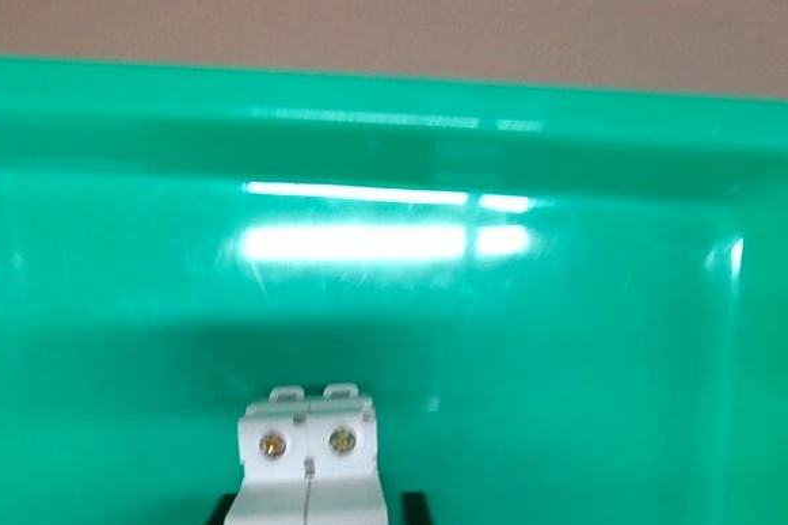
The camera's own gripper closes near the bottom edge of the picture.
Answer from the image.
To center the green tray at 354,149 on the tool axis, the gripper moves 1.0 cm to the right and 11.4 cm up.
Counting only the direction the gripper points, the green tray at 354,149 is ahead of the jaw tips by 1.0 cm.
The circuit breaker at 309,524 sits 11.5 cm from the camera.
